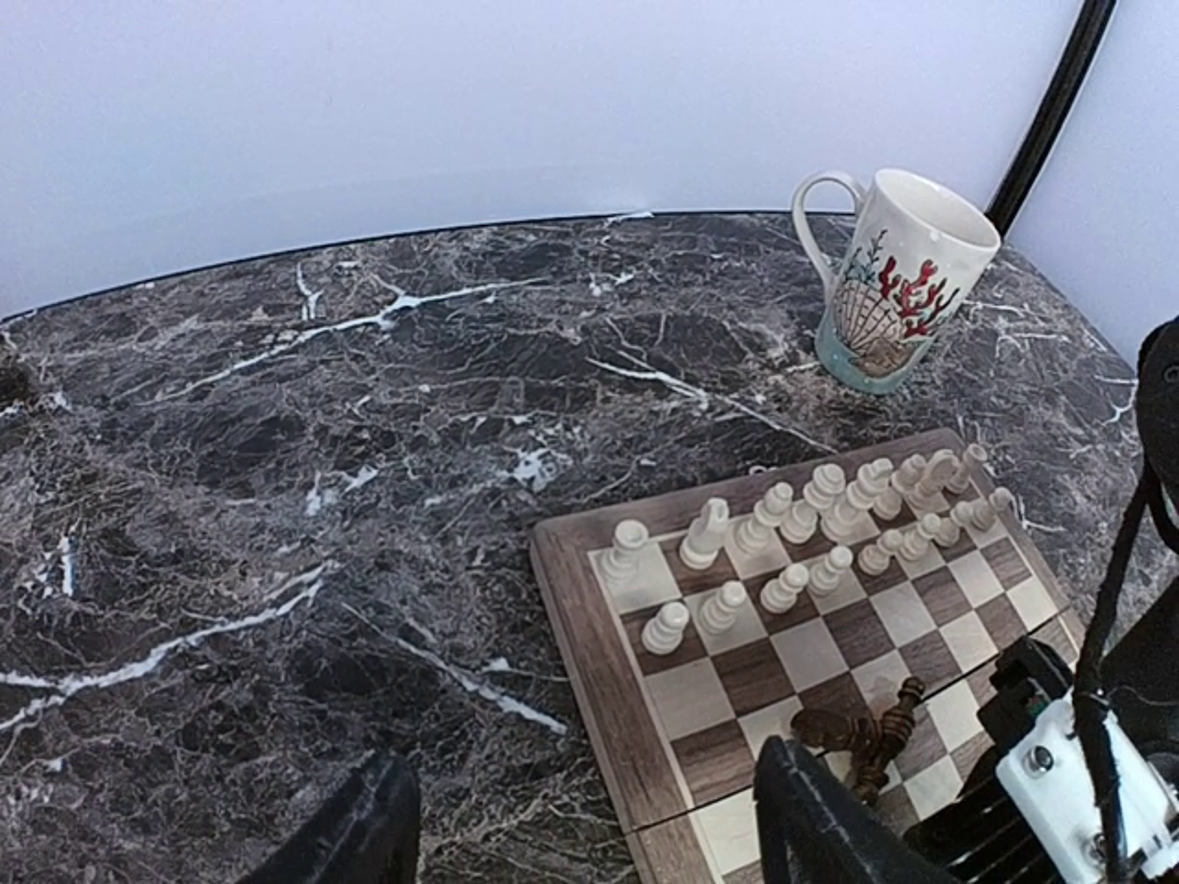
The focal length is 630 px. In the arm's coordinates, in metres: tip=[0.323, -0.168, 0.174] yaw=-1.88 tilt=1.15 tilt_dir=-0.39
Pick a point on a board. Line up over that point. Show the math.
Board: pixel (677, 722)
Where the gripper would land: (523, 853)
Gap right in the picture: about 0.059 m
Gap up in the picture: about 0.050 m
Picture right, in the arm's axes = (cos(yaw), sin(yaw)) = (cos(-1.88), sin(-1.88)) = (-0.304, -0.953)
Picture up, in the arm's axes = (-sin(yaw), cos(yaw)) = (0.953, -0.304)
Move = gap right * picture right + gap up * picture up = 0.059 * (-0.304, -0.953) + 0.050 * (0.953, -0.304) = (0.030, -0.071) m
Goal = tip + move = (0.323, -0.168) + (0.030, -0.071) = (0.353, -0.239) m
Length of the move = sqrt(0.030^2 + (-0.071)^2) = 0.077 m
Lined up to begin with (within 0.02 m)? 0.077 >= 0.02, so no
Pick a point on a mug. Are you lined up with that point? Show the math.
Mug: pixel (923, 247)
Where the gripper would land: (523, 853)
Gap right in the picture: about 0.211 m
Gap up in the picture: about 0.275 m
Picture right, in the arm's axes = (cos(yaw), sin(yaw)) = (cos(-1.88), sin(-1.88)) = (-0.304, -0.953)
Picture up, in the arm's axes = (-sin(yaw), cos(yaw)) = (0.953, -0.304)
Move = gap right * picture right + gap up * picture up = 0.211 * (-0.304, -0.953) + 0.275 * (0.953, -0.304) = (0.198, -0.285) m
Goal = tip + move = (0.323, -0.168) + (0.198, -0.285) = (0.521, -0.453) m
Length of the move = sqrt(0.198^2 + (-0.285)^2) = 0.347 m
Lined up (within 0.02 m)? 0.347 >= 0.02, so no
